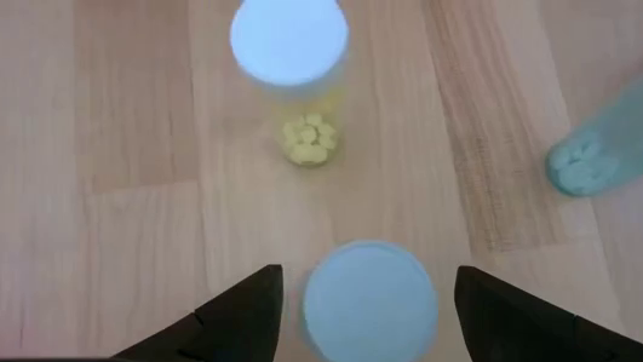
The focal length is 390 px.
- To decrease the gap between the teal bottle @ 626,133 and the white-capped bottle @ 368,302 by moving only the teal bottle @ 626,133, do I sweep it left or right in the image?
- Left
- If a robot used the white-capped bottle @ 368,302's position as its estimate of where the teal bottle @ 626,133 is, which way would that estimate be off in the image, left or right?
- Left
